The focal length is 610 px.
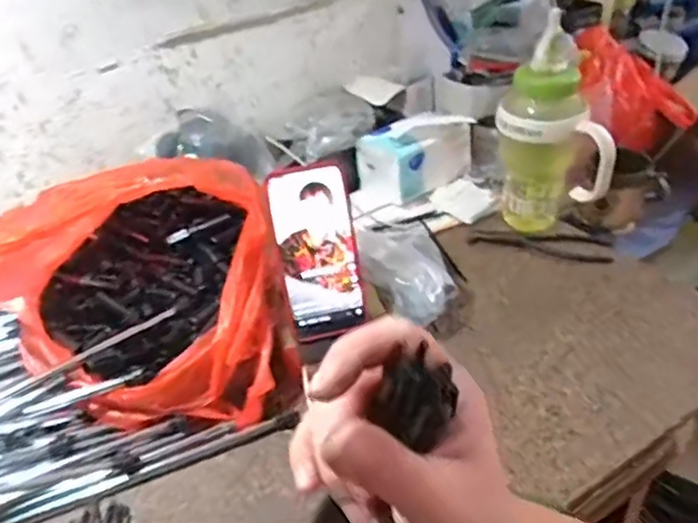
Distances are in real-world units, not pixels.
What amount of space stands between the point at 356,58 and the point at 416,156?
27.2 centimetres

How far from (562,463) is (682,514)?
2.757ft

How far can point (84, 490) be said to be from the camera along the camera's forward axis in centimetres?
52.8

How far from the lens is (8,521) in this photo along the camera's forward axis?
0.49m

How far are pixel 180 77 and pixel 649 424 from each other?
2.285 ft

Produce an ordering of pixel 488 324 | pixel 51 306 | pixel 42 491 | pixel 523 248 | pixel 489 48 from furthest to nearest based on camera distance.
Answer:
1. pixel 489 48
2. pixel 523 248
3. pixel 488 324
4. pixel 51 306
5. pixel 42 491

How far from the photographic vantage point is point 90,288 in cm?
61.8

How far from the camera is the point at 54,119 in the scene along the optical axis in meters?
0.78

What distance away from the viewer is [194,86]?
87.0 cm

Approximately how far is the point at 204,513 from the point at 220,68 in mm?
610

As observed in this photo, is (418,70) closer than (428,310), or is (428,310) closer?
(428,310)

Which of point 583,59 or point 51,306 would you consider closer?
point 51,306

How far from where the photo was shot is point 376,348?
0.696ft

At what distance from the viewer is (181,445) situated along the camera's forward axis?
563mm

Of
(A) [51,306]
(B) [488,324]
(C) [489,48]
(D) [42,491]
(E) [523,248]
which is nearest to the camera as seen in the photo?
(D) [42,491]

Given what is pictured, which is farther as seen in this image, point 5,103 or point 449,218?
point 449,218

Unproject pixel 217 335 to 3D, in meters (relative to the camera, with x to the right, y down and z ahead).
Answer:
(-0.120, 0.068, 0.553)

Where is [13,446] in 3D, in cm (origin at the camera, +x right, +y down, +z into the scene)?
(-30.0, 16.5, 54.0)

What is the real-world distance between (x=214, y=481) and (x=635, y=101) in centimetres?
82.1

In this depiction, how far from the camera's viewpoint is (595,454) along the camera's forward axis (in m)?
0.54

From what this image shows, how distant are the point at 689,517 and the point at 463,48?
0.97 metres

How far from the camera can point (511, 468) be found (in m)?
0.54

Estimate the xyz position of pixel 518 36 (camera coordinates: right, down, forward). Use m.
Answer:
(0.280, -0.373, 1.016)
